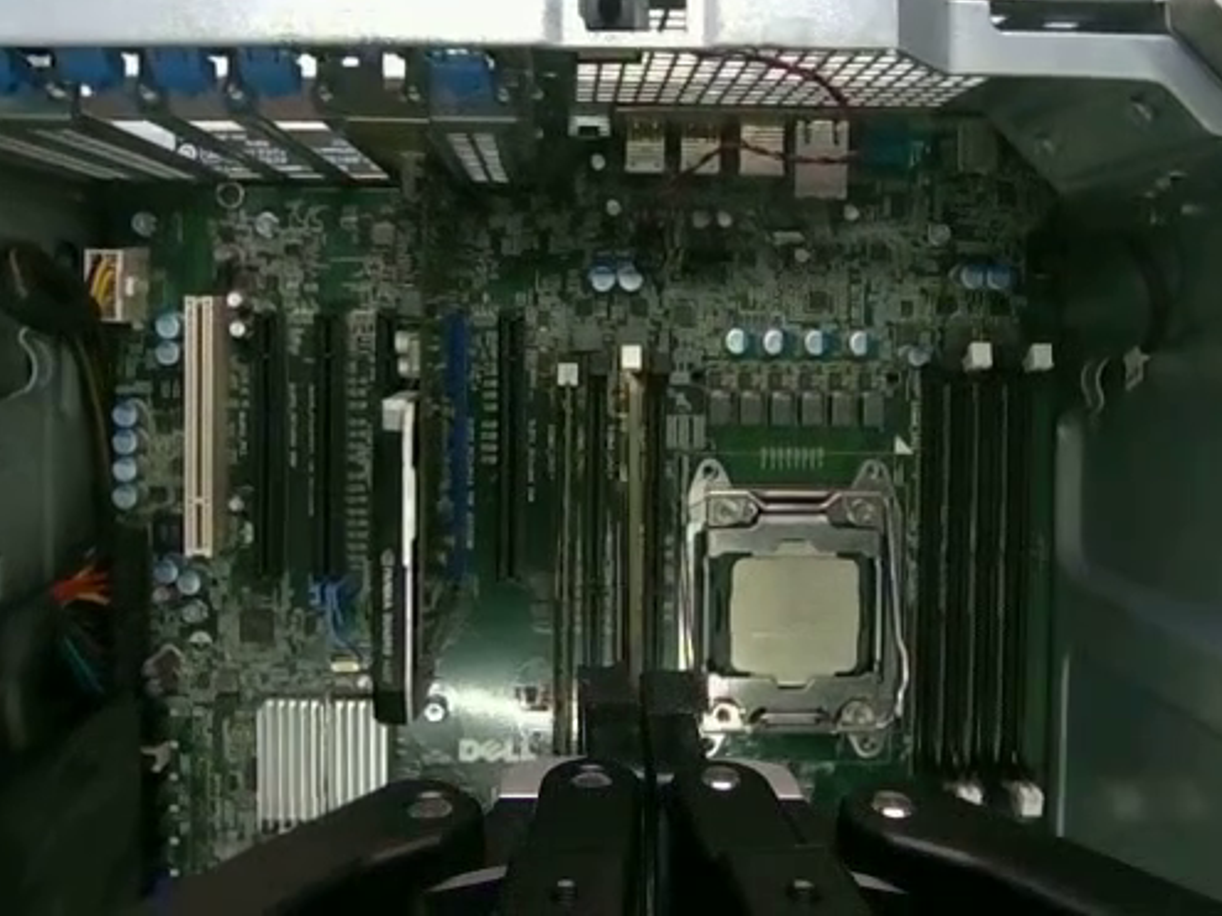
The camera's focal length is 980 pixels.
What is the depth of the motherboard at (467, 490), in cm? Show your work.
Physical size ~ 31.1 cm
Edges: (132, 527), (1040, 429)
Apparent size = sqrt((1040 - 132)**2 + (527 - 429)**2) = 913 px
Depth = focal length * physical size / apparent size = 980 * 31.1 / 913 = 33.4 cm
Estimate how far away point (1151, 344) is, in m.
0.283
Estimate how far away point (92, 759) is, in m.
0.278
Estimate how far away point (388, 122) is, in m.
0.224
